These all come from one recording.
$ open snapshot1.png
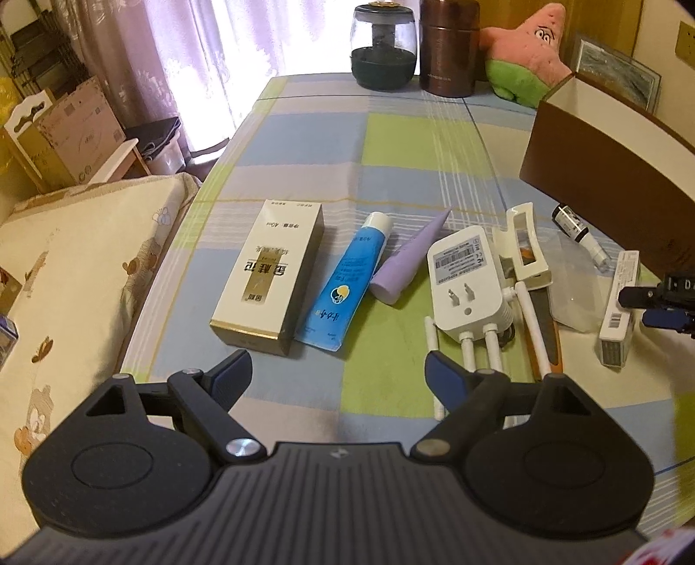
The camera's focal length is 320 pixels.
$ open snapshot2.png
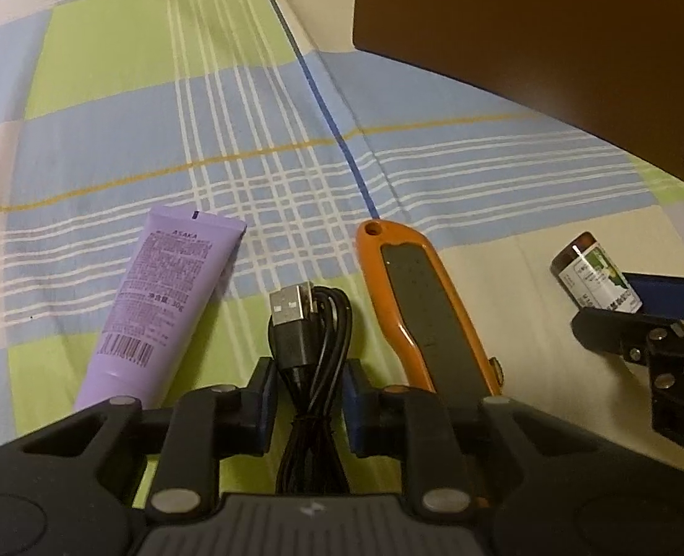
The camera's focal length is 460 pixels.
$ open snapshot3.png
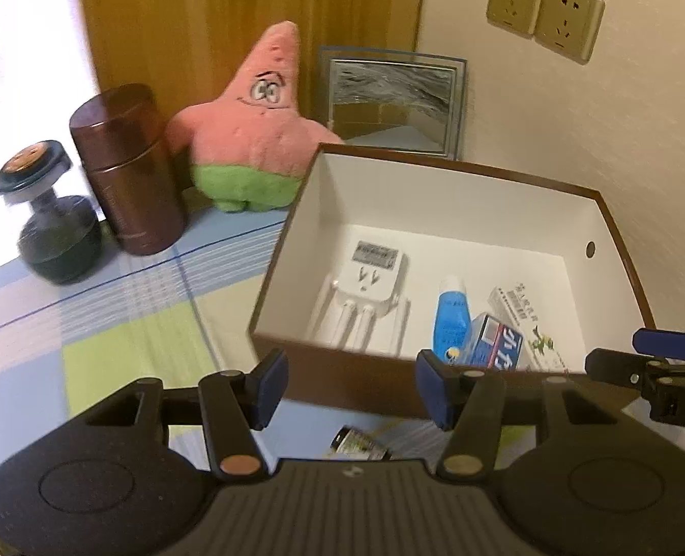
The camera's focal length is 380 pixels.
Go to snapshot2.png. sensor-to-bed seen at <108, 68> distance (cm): 24.3
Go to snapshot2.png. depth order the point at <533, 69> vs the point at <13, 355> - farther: point at <533, 69>
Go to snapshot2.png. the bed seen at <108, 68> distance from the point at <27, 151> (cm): 7.7
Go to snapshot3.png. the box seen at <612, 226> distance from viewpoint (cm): 34.0
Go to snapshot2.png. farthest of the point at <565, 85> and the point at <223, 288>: point at <565, 85>
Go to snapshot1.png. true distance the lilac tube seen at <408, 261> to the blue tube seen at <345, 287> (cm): 5.8
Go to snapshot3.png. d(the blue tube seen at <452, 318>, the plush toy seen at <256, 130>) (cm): 29.7
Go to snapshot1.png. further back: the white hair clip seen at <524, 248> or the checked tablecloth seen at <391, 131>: checked tablecloth
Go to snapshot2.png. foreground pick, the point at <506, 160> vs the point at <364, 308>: point at <364, 308>
